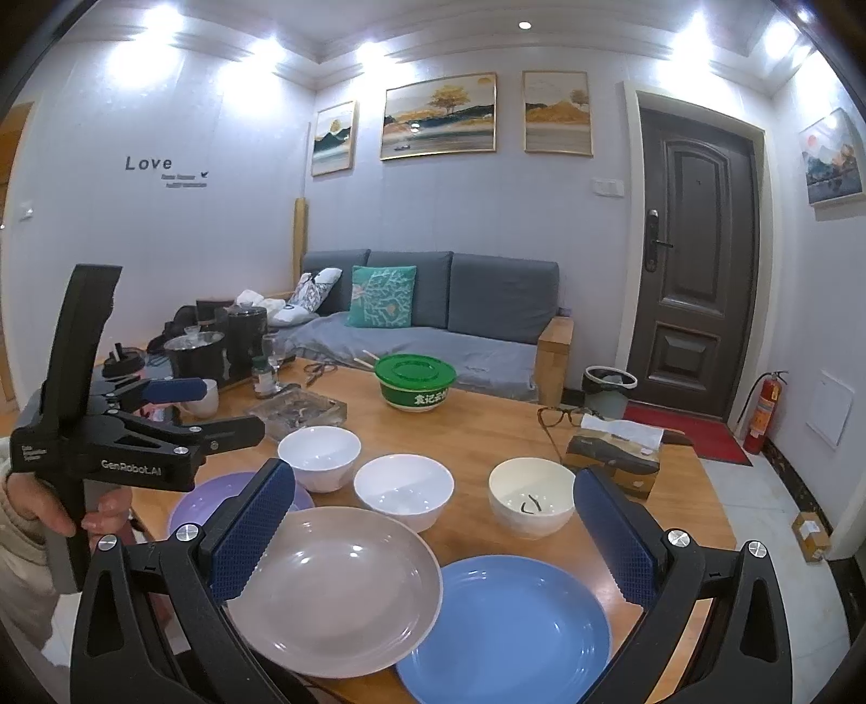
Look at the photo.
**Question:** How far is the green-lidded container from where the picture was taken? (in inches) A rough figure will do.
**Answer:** 26 inches.

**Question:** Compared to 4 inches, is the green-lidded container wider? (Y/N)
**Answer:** Y.

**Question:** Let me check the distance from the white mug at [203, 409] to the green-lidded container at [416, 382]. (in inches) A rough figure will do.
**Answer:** 18 inches.

